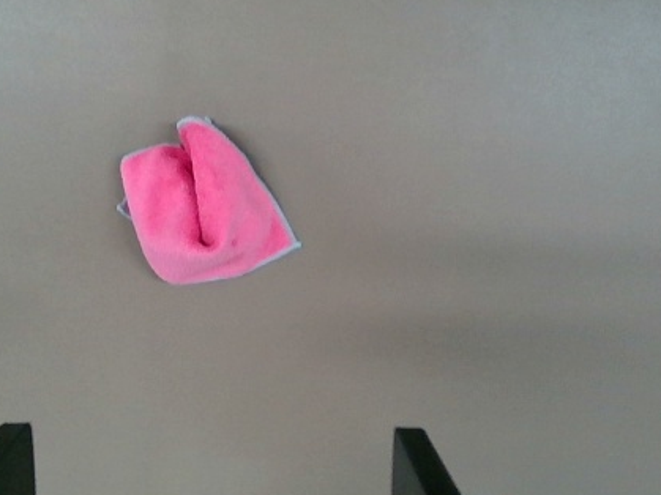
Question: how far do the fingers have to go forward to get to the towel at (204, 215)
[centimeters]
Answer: Approximately 36.1 cm.

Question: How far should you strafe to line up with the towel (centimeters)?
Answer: Left 3.3 cm.

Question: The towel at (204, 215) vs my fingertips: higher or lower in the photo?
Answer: Higher.

